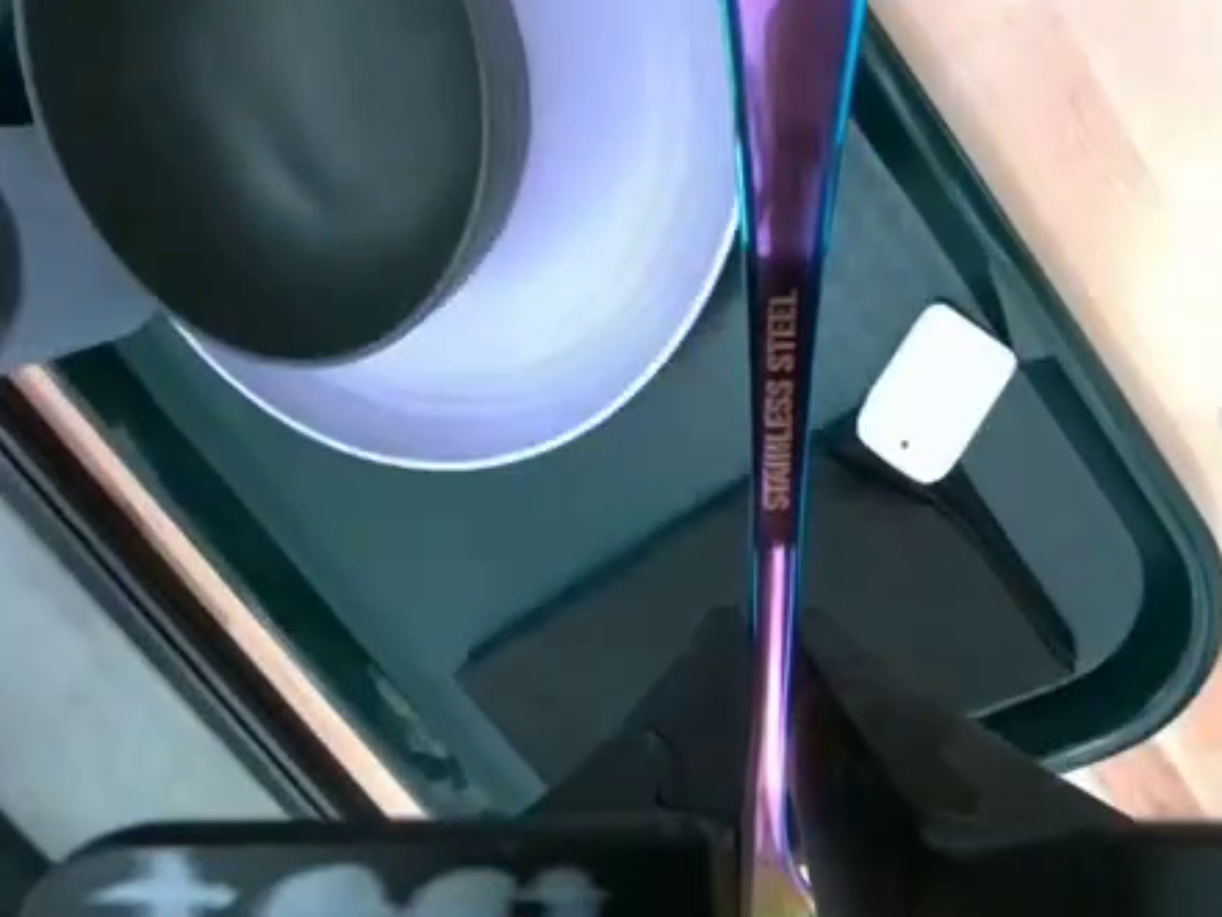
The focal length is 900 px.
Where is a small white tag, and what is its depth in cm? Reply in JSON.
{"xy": [951, 369], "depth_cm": 28.4}
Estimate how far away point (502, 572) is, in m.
0.382
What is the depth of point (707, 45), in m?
0.261
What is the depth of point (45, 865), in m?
2.228
